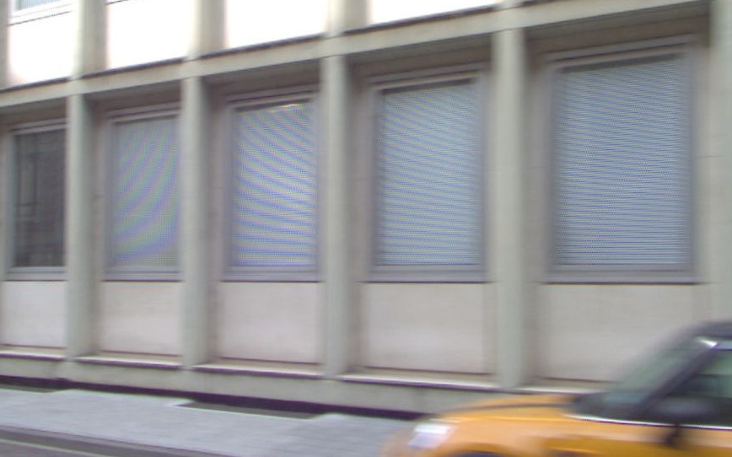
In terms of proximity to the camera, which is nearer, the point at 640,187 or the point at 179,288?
the point at 640,187

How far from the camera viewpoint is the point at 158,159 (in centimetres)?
1074

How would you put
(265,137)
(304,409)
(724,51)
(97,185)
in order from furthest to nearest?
(97,185)
(265,137)
(304,409)
(724,51)

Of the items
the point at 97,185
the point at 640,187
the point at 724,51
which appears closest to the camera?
the point at 724,51

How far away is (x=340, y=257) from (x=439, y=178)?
1359 mm

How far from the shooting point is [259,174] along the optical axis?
1014 centimetres

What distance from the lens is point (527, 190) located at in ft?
28.4

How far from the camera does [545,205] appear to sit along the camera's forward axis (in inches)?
344

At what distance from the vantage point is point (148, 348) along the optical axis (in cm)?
1056

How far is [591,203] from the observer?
28.1 ft

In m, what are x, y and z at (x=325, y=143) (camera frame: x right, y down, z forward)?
(-0.49, -0.94, 9.63)

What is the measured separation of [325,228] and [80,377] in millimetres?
4010

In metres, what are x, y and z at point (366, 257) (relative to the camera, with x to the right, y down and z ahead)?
(-0.02, 0.32, 9.48)

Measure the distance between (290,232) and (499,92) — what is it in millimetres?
2844

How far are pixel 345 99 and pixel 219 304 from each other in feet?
9.53

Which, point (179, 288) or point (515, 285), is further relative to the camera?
point (179, 288)

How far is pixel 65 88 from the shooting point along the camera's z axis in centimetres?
1106

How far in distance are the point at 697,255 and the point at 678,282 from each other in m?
0.29

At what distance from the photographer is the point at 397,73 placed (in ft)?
31.1

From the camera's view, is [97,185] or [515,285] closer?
[515,285]

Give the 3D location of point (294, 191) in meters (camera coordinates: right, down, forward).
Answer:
(-0.87, -0.42, 9.91)

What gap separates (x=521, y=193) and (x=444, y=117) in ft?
4.28

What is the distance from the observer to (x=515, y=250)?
8464 mm
